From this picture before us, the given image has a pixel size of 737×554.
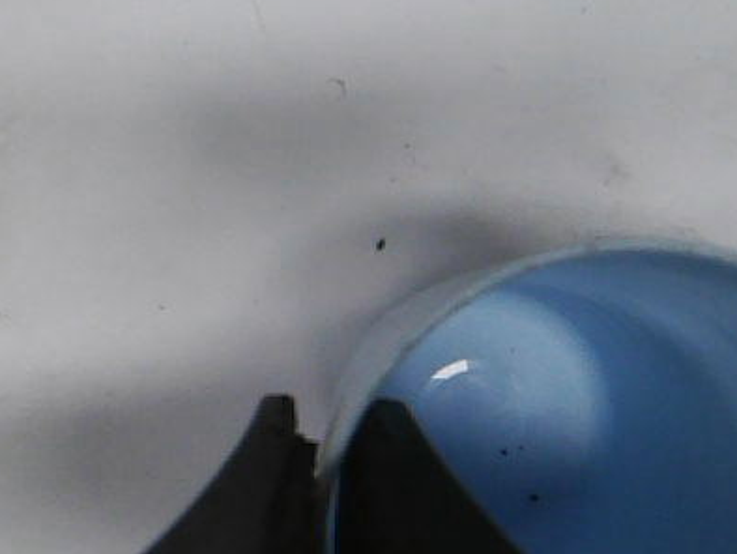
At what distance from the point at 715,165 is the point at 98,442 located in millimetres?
133

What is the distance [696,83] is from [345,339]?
0.086 m

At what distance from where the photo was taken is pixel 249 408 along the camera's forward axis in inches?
7.09

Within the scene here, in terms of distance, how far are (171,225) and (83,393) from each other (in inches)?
1.45

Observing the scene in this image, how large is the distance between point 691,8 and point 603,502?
0.099 m

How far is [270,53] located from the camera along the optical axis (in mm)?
177

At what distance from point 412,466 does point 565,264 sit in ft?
0.271

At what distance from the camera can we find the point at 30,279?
0.175 m

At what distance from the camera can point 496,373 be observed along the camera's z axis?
0.187 meters

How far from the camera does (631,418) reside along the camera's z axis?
0.180 m

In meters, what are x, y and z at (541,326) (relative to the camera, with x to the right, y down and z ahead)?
(0.035, 0.010, 0.186)

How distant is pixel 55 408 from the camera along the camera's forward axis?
0.580 ft

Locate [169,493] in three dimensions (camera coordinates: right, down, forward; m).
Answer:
(-0.039, 0.042, 0.179)

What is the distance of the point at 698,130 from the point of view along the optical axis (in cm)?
18.5

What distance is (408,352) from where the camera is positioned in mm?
180

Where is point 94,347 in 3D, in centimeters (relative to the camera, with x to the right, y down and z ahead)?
(-5.3, 1.4, 17.7)

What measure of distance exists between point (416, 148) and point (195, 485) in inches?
3.11

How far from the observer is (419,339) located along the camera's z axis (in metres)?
0.180
